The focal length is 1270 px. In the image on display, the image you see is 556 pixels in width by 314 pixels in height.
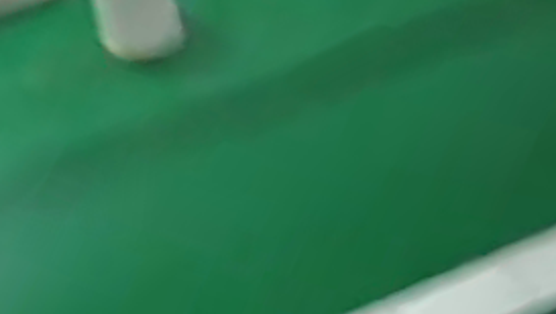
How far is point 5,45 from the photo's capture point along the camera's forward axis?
0.878m

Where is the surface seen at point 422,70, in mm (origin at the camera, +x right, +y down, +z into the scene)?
(97, -58, 846)

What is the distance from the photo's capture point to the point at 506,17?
88.5 centimetres

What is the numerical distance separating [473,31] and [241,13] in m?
0.162

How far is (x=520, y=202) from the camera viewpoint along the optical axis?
31.17 inches

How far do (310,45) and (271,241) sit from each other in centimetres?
16.9

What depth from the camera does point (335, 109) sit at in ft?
2.652

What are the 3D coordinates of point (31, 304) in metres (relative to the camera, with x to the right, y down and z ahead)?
(-0.147, 0.088, 0.761)

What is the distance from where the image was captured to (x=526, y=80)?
85.1 cm

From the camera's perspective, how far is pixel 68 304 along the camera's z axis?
76.4 centimetres

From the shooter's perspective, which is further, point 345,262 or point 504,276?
point 345,262

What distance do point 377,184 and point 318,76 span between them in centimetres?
9.0

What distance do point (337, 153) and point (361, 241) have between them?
0.056m

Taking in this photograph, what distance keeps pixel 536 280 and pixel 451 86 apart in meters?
0.188

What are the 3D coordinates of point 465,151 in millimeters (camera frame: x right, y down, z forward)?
(119, -3, 805)

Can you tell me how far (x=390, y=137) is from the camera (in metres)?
0.798

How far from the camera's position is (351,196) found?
77.5 cm

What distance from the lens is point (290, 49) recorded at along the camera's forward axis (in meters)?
0.868

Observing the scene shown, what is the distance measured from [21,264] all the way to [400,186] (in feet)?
0.766
